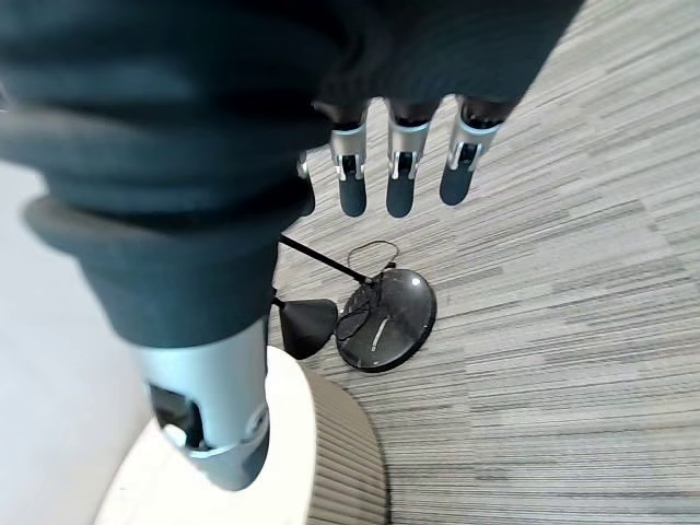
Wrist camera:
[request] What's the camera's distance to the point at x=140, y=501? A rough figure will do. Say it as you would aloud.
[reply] Seventy-two centimetres.
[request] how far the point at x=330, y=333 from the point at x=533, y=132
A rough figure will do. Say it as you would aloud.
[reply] Ninety centimetres.
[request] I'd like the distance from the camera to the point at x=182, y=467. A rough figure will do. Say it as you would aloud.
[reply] Seventy-one centimetres.
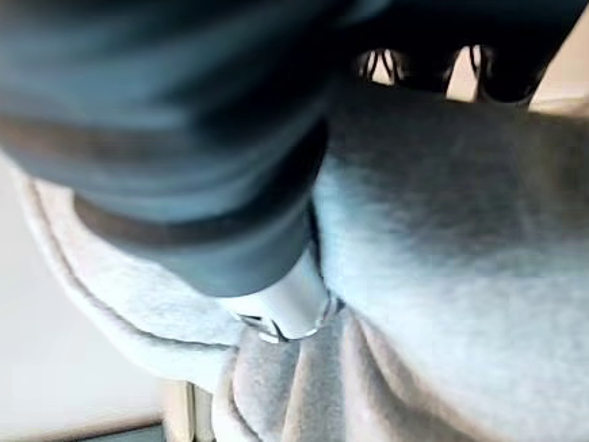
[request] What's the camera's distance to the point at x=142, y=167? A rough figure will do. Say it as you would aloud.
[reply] Six centimetres.
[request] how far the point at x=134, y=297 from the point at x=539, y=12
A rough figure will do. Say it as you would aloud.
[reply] Twelve centimetres.
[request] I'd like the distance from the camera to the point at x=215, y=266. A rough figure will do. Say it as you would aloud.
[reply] Nine centimetres.
